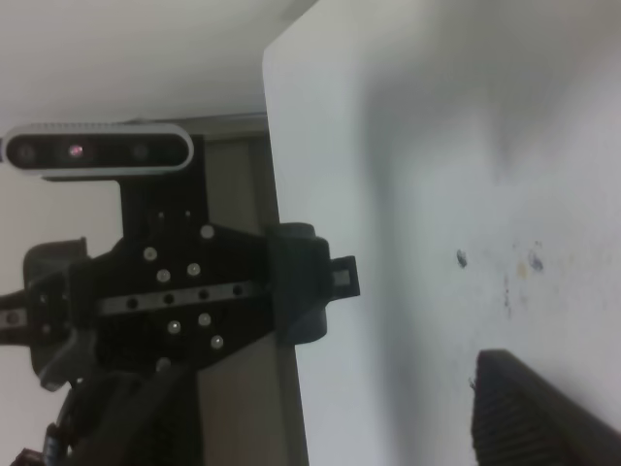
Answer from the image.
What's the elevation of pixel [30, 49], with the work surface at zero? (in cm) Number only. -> 24.4
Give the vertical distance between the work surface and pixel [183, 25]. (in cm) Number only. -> 10.6
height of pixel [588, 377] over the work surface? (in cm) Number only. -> 0.0
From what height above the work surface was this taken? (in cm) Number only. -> 20.8
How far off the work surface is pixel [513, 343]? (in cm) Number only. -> 0.0
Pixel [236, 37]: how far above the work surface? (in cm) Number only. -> 4.9
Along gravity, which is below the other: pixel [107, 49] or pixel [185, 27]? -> pixel [185, 27]
